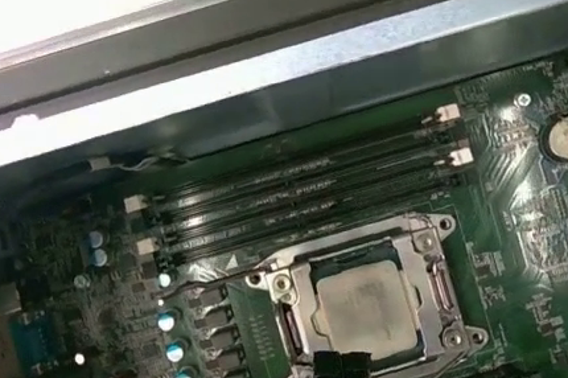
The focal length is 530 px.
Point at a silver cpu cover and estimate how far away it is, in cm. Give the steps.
Location: (370, 290)
Opposite edges: (282, 332), (451, 284)
Span in pixels = sqrt((451 - 282)^2 + (332 - 284)^2) = 176 px
True span ≈ 8.2 cm
Depth = focal length * true span / span in pixels = 530 * 8.2 / 176 = 24.7 cm
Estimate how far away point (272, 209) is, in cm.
25.0
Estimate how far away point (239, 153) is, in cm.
25.1
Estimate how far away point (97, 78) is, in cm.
10.3
